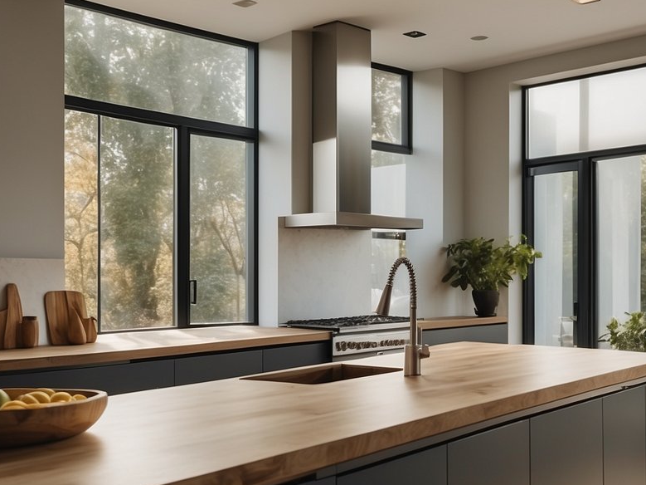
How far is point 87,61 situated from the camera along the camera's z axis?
4.61 meters

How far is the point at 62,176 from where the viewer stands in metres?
4.21

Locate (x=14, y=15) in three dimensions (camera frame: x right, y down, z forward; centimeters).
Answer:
(-164, -121, 405)

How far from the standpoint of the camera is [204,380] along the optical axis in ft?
13.3

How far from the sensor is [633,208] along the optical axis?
19.3 ft

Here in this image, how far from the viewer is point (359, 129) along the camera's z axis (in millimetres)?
5490

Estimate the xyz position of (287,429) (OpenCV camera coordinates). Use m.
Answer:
(-0.08, 0.42, 1.71)

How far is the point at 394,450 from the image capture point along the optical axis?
6.10ft

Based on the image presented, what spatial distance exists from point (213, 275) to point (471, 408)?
3392 mm

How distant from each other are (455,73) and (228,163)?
90.9 inches

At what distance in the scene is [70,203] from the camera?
175 inches

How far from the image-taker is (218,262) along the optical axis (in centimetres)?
532

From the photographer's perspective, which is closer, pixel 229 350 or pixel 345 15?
pixel 229 350

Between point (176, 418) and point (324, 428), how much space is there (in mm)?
372

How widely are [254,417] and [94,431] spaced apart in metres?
0.39

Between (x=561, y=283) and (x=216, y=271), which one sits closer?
(x=216, y=271)

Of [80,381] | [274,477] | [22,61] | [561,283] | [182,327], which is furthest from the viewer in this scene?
[561,283]

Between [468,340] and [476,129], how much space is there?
184cm

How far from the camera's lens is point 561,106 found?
6361mm

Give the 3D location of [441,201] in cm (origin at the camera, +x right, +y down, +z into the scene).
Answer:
(97, -33, 651)

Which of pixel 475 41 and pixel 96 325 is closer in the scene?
pixel 96 325

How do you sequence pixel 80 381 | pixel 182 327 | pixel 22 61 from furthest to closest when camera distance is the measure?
1. pixel 182 327
2. pixel 22 61
3. pixel 80 381

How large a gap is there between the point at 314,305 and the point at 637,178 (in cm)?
253
